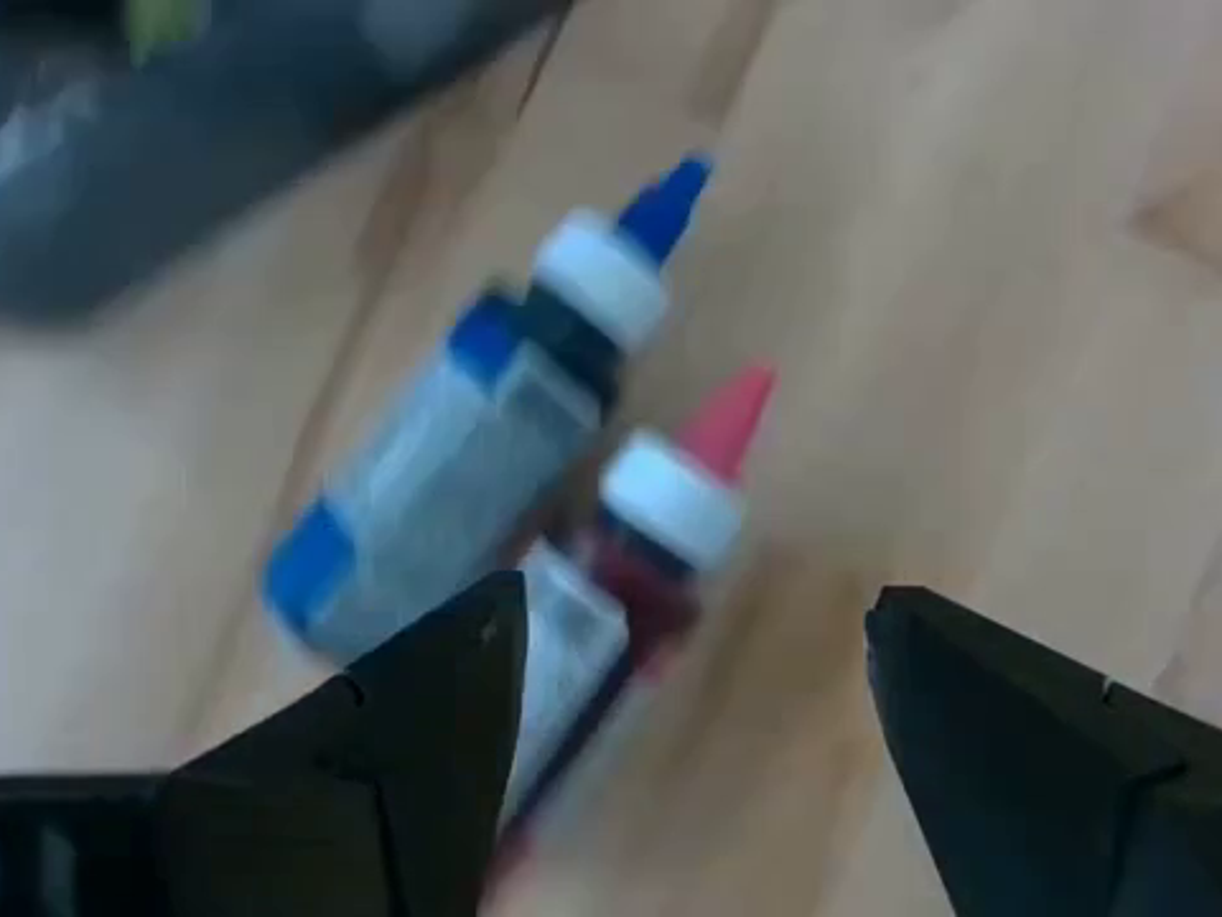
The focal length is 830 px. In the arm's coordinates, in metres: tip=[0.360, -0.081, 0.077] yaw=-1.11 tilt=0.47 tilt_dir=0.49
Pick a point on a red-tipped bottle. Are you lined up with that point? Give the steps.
Red-tipped bottle: pixel (609, 576)
Spot straight below the gripper: (684, 599)
Error right in the picture ~ -0.014 m
Error up in the picture ~ 0.004 m
Picture right, in the arm's axes = (cos(yaw), sin(yaw)) = (cos(-1.11), sin(-1.11)) = (0.445, -0.896)
Picture up, in the arm's axes = (-sin(yaw), cos(yaw)) = (0.896, 0.445)
Move = error right * picture right + error up * picture up = -0.014 * (0.445, -0.896) + 0.004 * (0.896, 0.445) = (-0.003, 0.014) m
Target = tip + move = (0.360, -0.081) + (-0.003, 0.014) = (0.357, -0.067) m
Distance to move = sqrt((-0.003)**2 + 0.014**2) = 0.014 m
Lined up (within 0.02 m)? 0.014 < 0.02, so yes
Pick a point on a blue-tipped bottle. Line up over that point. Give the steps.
Blue-tipped bottle: pixel (406, 526)
Spot straight below the gripper: (684, 599)
Error right in the picture ~ -0.051 m
Error up in the picture ~ 0.013 m
Picture right, in the arm's axes = (cos(yaw), sin(yaw)) = (cos(-1.11), sin(-1.11)) = (0.445, -0.896)
Picture up, in the arm's axes = (-sin(yaw), cos(yaw)) = (0.896, 0.445)
Move = error right * picture right + error up * picture up = -0.051 * (0.445, -0.896) + 0.013 * (0.896, 0.445) = (-0.011, 0.051) m
Target = tip + move = (0.360, -0.081) + (-0.011, 0.051) = (0.349, -0.030) m
Distance to move = sqrt((-0.011)**2 + 0.051**2) = 0.052 m
Already lined up (within 0.02 m)? 0.052 >= 0.02, so no
